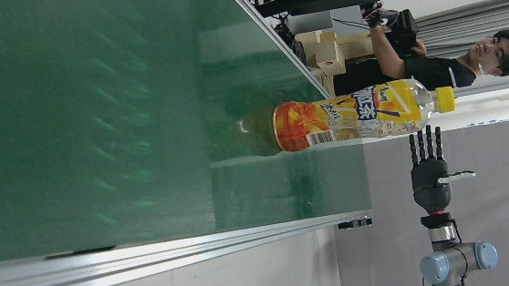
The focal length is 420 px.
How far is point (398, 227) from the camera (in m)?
1.617
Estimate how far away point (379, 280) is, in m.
1.610
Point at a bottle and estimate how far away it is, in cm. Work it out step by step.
Location: (396, 107)
Opposite edges: (360, 90), (367, 137)
Size in the image = √((367 − 360)² + (137 − 90)²) = 48 px
Actual size ≈ 6.1 cm
Distance from the camera = focal length × actual size ÷ size in the image = 420 × 6.1 ÷ 48 = 53.4 cm
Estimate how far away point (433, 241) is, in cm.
125.1
